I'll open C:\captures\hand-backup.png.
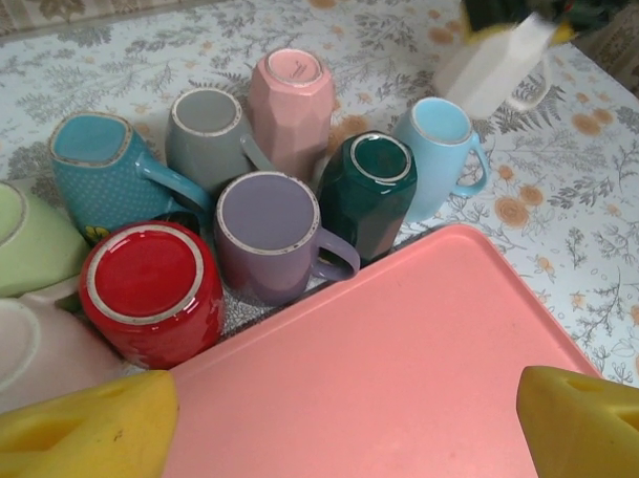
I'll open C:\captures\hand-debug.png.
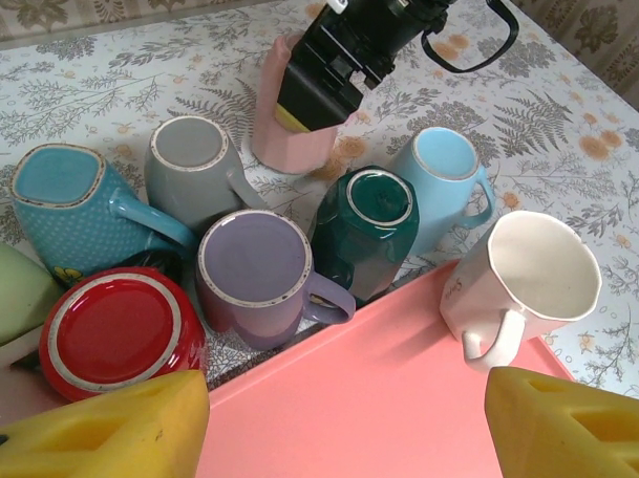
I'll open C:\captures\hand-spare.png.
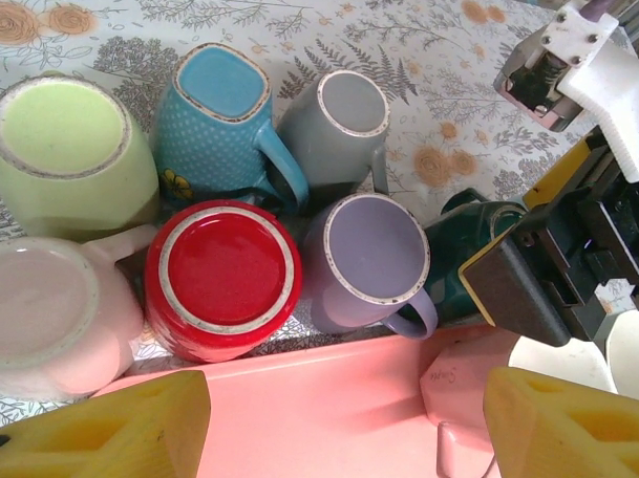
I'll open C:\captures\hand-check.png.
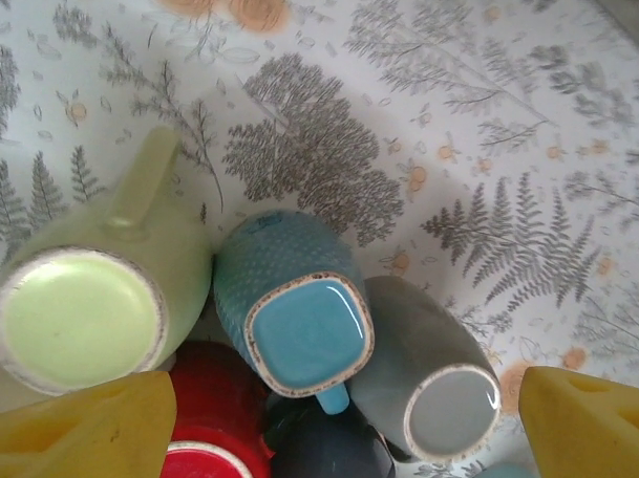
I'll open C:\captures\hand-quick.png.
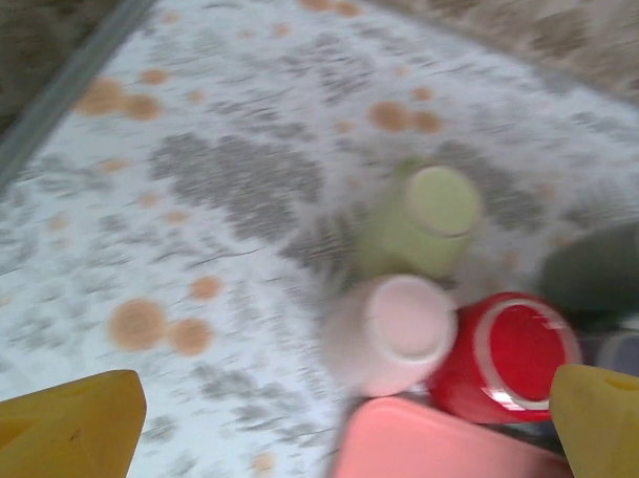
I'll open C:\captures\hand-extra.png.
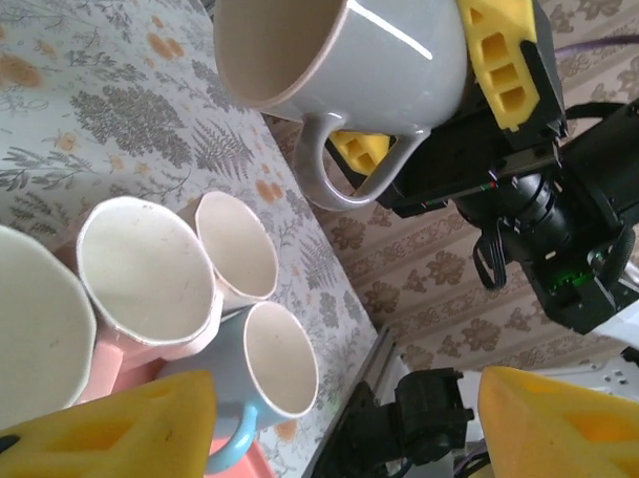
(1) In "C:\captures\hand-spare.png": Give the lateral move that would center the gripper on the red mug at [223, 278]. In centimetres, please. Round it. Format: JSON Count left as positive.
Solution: {"left_cm": 6}
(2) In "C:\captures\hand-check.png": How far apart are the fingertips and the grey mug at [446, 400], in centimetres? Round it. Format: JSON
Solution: {"answer_cm": 11}
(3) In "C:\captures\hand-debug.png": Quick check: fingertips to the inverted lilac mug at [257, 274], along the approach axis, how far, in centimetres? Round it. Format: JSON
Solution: {"answer_cm": 16}
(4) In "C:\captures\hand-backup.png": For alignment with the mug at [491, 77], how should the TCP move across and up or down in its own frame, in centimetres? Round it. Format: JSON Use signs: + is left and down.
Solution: {"left_cm": -15, "down_cm": -4}
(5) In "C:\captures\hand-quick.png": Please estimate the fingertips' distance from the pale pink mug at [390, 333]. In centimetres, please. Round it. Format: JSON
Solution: {"answer_cm": 14}
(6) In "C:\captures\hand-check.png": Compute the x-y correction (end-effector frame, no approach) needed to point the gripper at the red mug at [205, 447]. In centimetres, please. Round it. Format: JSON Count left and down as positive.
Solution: {"left_cm": 6, "down_cm": 9}
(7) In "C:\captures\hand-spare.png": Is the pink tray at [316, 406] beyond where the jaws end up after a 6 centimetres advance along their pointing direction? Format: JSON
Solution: {"answer": true}
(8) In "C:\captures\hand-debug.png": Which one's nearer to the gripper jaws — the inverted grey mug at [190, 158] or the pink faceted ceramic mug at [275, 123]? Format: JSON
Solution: {"answer": "inverted grey mug"}
